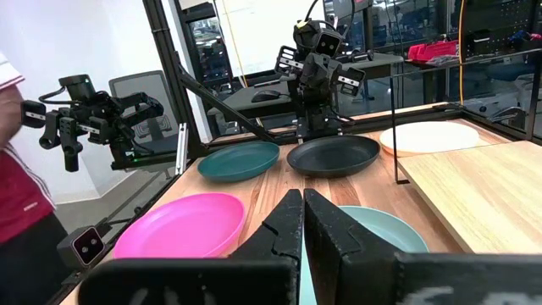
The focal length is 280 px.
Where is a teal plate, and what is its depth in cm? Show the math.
Position in the image: (243, 160)
Endpoints: (200, 172), (279, 152)
Size in the image = √((279 − 200)² + (172 − 152)²) = 81 px
Actual size ≈ 19.3 cm
Distance from the camera = focal length × actual size ÷ size in the image = 280 × 19.3 ÷ 81 = 66.7 cm
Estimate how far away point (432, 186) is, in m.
0.376
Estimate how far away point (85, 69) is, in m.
2.453
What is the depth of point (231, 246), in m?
0.397
